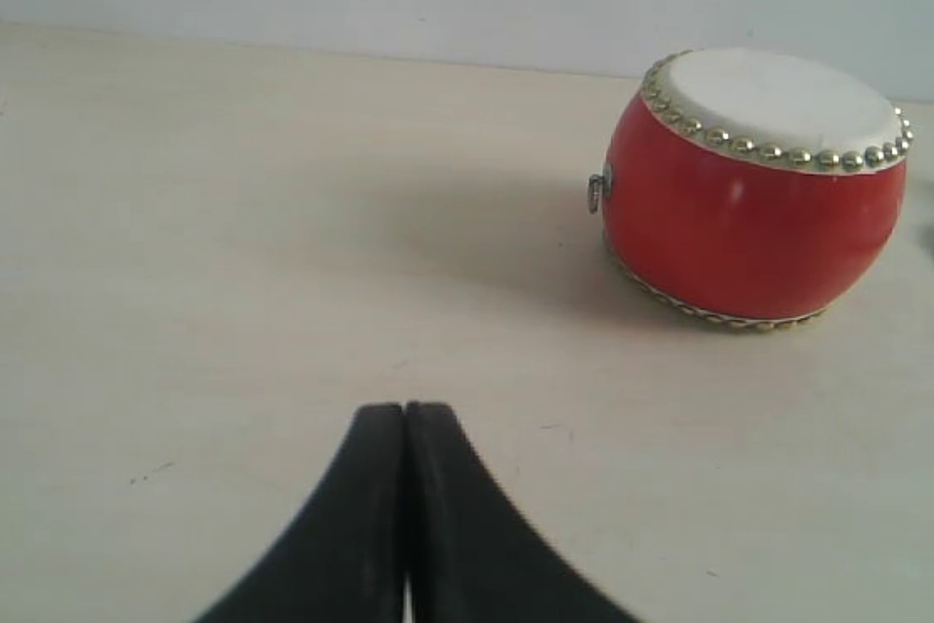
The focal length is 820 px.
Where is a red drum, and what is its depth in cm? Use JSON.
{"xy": [750, 188], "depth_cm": 36.3}
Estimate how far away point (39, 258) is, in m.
0.428
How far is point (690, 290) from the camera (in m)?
0.405
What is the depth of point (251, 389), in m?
0.362
